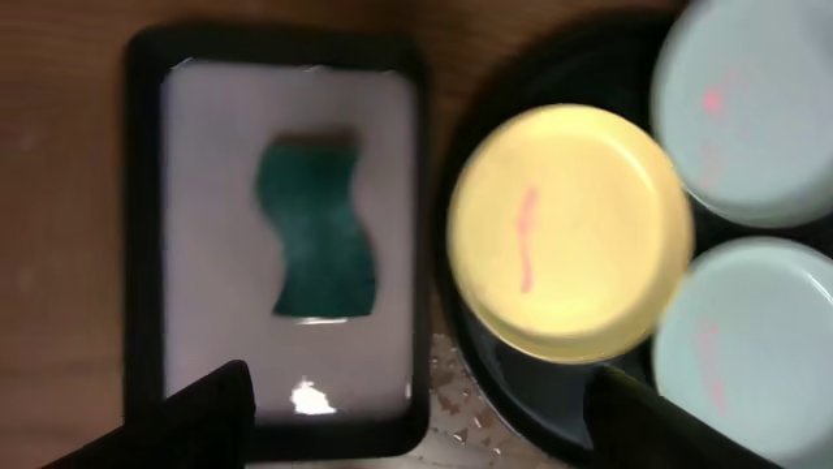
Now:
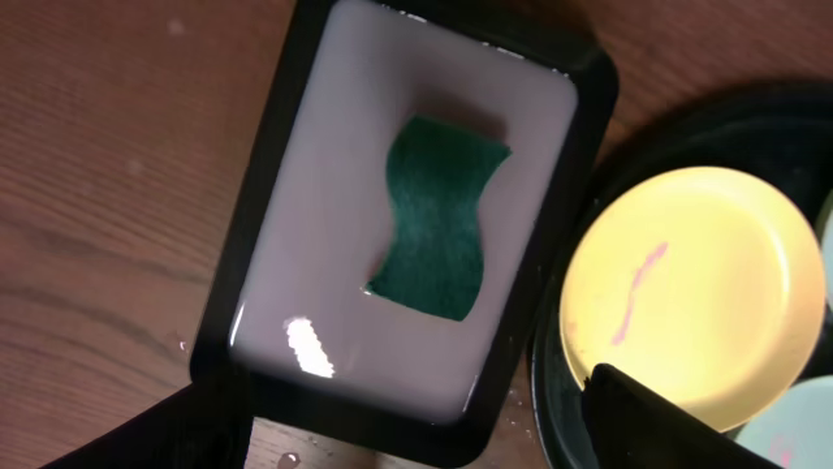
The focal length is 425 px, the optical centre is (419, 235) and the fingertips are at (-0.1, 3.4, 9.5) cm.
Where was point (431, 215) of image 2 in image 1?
[309, 230]
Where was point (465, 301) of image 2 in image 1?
[365, 295]
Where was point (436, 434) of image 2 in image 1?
[388, 427]
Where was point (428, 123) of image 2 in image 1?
[282, 151]
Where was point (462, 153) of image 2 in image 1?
[321, 167]
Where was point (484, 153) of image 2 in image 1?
[341, 160]
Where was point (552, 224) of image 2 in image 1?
[424, 202]
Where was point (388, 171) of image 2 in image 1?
[263, 206]
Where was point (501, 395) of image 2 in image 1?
[426, 367]
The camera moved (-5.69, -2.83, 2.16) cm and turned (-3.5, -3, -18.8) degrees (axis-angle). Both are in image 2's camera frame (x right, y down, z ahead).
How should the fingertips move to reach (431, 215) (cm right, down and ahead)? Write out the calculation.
Same point in image 1: (309, 230)
Lens distortion: small
Corrected for the turn = (309, 230) rotated by (3.5, 3, 18.8) degrees = (343, 173)
Disparity in x = 343 - 431 = -88 px
Pixels from centre = 343 - 419 = -76 px
Depth = (focal length * move right - pixels from centre * move ahead) / disparity = (425 * (-5.69) - (-76) * 2.16) / (-88) = (-2418.25 - (-164.16)) / (-88) = -2254.09 / (-88) = 25.6 cm
Right of the camera = (x - centre x) * depth / focal length = (431 - 419) * 25.6 / 425 = 0.7 cm
Down from the camera = (y - centre y) * depth / focal length = (215 - 235) * 25.6 / 425 = -1.2 cm
Offset = (right, down, depth) - fingertips = (0.7, -1.2, 25.6) - (-0.1, 3.4, 9.5) = (0.8, -4.6, 16.1) cm
Would the fingertips close on that exact spot? no
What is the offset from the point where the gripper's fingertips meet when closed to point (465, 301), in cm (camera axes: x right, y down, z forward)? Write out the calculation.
Same point in image 1: (365, 295)
Lens distortion: small
Corrected for the turn = (365, 295) rotated by (3.5, 3, 18.8) degrees = (375, 252)
Disparity in x = 375 - 465 = -90 px
Pixels from centre = 375 - 419 = -44 px
Depth = (focal length * move right - pixels from centre * move ahead) / disparity = (425 * (-5.69) - (-44) * 2.16) / (-90) = (-2418.25 - (-95.04)) / (-90) = -2323.21 / (-90) = 25.8 cm
Right of the camera = (x - centre x) * depth / focal length = (465 - 419) * 25.8 / 425 = 2.8 cm
Down from the camera = (y - centre y) * depth / focal length = (301 - 235) * 25.8 / 425 = 4.0 cm
Offset = (right, down, depth) - fingertips = (2.8, 4.0, 25.8) - (-0.1, 3.4, 9.5) = (2.9, 0.6, 16.3) cm
Would the fingertips close on that exact spot? no
